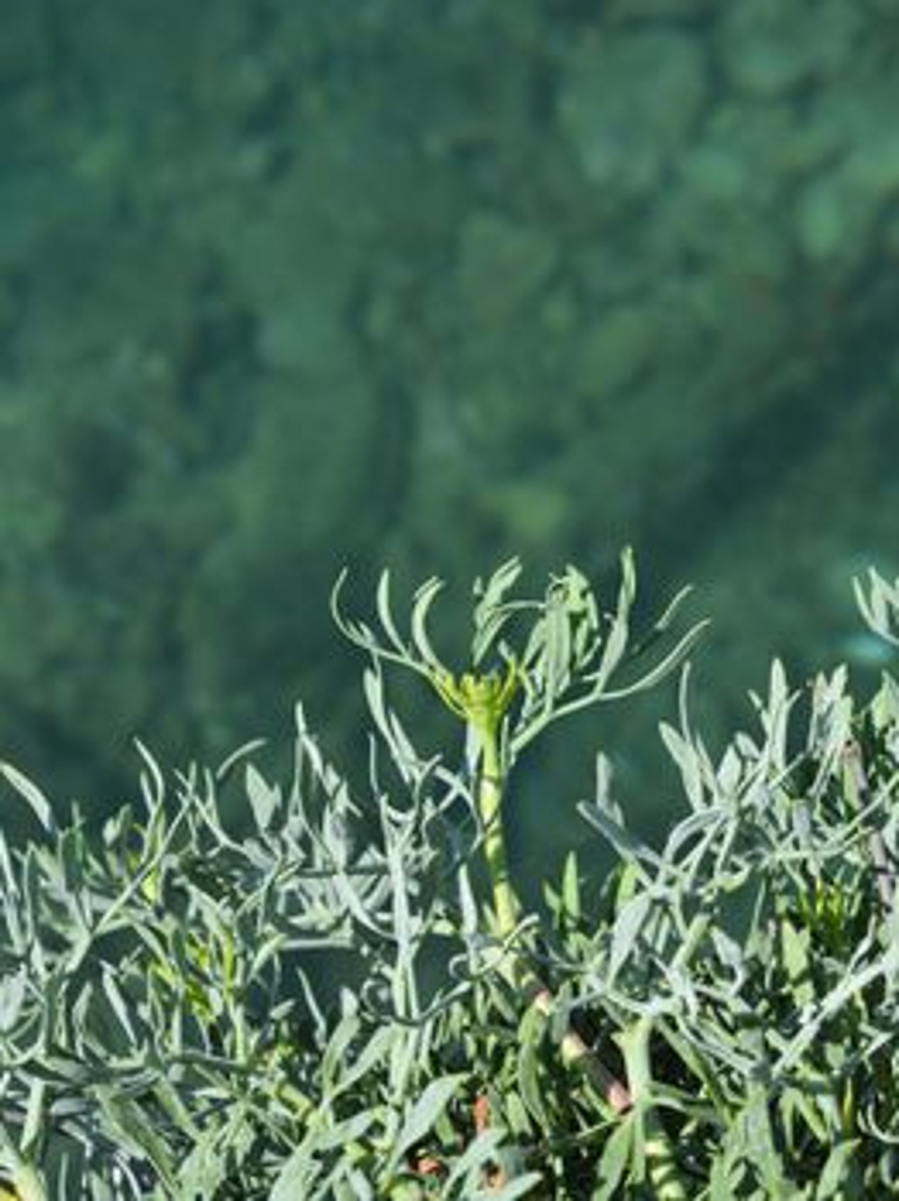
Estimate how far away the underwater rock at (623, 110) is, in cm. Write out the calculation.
Endpoints: (636, 31), (635, 190)
Actual span: about 19.7 cm
Span in the image = sqrt((636 - 635)^2 + (190 - 31)^2) = 159 px
Focal length: about 2760 px
Distance from the camera = focal length * actual span / span in the image = 2760 * 19.7 / 159 = 342.0 cm
